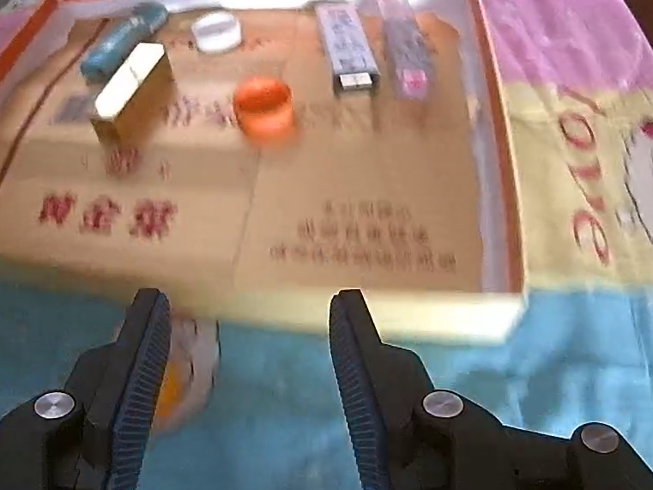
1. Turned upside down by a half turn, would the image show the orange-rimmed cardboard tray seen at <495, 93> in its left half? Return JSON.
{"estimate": "yes"}
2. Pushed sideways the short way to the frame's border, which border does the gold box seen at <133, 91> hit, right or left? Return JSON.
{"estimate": "left"}
